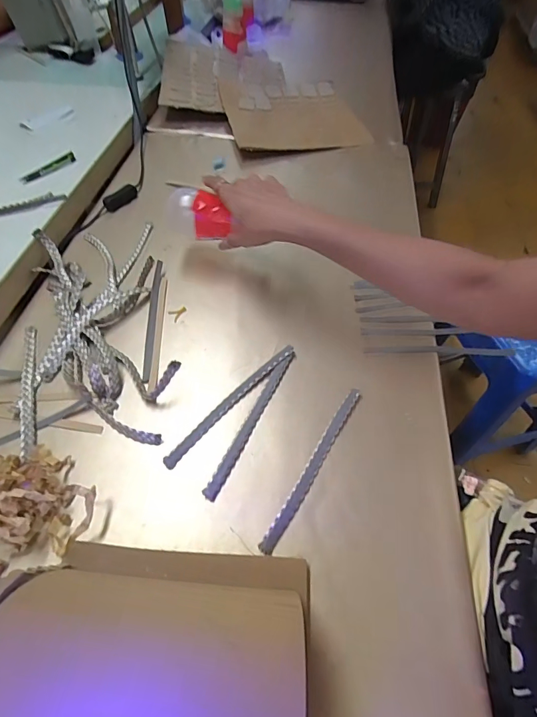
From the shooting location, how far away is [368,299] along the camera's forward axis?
514mm

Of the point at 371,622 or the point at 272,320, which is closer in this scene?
the point at 371,622

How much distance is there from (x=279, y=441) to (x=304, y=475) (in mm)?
43

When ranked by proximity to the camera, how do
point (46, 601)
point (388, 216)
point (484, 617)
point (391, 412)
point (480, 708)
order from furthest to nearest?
point (388, 216) → point (391, 412) → point (484, 617) → point (480, 708) → point (46, 601)

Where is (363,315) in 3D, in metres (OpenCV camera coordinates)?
(0.123, -0.055, 0.501)

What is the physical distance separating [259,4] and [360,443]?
1515mm

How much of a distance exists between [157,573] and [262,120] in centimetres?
77.5

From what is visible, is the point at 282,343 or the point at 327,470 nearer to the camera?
the point at 327,470

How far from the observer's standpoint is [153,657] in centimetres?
23.9

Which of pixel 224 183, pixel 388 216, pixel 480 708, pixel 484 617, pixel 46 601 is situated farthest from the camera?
pixel 388 216

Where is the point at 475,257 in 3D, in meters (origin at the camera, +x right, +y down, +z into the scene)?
(0.189, -0.092, 0.354)

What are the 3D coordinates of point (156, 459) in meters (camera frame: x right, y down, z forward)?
(-0.114, 0.103, 0.394)

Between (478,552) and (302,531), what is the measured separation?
0.165m

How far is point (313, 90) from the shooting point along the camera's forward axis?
862 mm

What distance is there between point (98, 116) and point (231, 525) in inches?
33.43

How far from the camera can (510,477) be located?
44.19 inches

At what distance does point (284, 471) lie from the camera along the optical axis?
381 mm

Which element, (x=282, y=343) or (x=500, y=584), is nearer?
(x=500, y=584)

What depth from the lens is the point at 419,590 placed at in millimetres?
328

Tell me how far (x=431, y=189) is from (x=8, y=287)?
65.93 inches

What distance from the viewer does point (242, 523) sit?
35.4 cm

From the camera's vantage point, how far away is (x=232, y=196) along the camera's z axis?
0.456 metres

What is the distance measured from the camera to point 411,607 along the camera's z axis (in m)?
0.320
